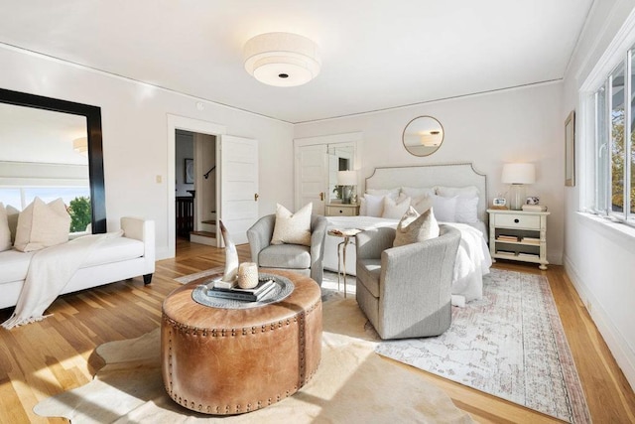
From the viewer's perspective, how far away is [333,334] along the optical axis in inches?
88.1

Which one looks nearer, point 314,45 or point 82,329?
point 82,329

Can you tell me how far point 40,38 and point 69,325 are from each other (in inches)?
110

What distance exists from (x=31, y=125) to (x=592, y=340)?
5571 mm

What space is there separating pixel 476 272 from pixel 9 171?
4.83 meters

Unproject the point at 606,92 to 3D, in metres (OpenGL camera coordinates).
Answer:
(2.37, 0.98, -2.56)

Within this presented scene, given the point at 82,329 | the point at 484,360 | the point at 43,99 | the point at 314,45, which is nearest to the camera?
the point at 484,360

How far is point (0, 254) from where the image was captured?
8.89 feet

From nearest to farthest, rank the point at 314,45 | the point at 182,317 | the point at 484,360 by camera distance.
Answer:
the point at 182,317
the point at 484,360
the point at 314,45

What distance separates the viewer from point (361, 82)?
434 centimetres

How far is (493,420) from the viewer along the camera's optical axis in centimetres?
143

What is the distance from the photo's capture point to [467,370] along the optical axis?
5.94ft

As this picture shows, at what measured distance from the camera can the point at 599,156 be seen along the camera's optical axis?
2.86 meters

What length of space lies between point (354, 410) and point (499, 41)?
3.54m

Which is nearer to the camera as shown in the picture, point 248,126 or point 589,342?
point 589,342

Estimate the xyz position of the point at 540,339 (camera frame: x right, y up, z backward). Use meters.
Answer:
(1.56, -0.89, -2.19)

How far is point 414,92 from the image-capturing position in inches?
188

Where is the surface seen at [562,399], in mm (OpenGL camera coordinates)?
(1228, -941, -1565)

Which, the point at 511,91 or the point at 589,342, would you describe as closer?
the point at 589,342

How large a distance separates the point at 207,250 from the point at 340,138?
332 centimetres

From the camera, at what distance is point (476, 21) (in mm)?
2771

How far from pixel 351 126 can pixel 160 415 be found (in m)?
5.55

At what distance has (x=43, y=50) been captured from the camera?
3340 mm
